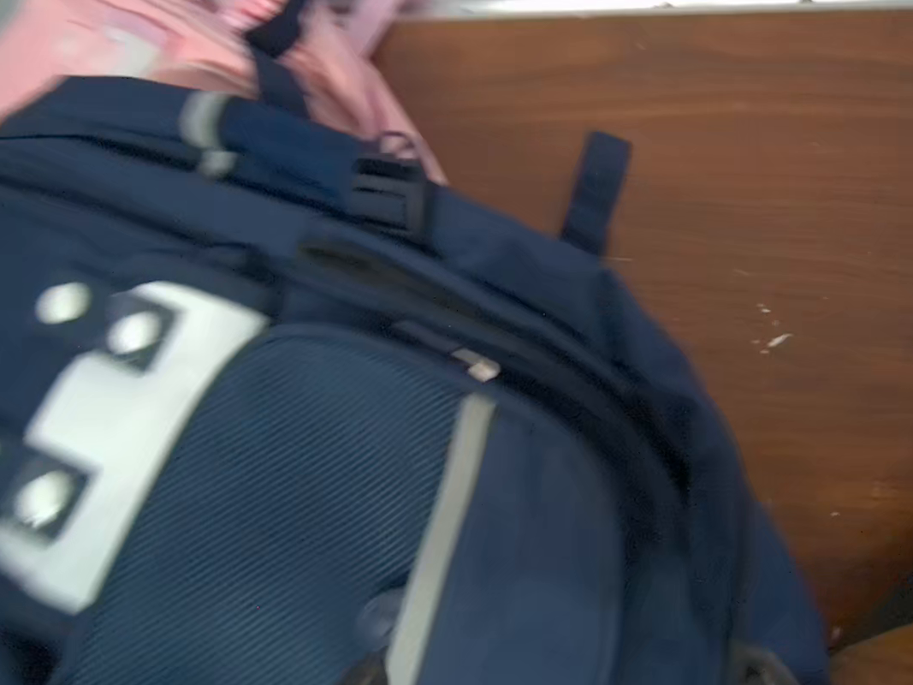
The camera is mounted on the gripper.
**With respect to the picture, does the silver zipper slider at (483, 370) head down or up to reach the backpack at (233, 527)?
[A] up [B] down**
B

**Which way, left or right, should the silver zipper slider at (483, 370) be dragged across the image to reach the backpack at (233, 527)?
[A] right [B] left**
B

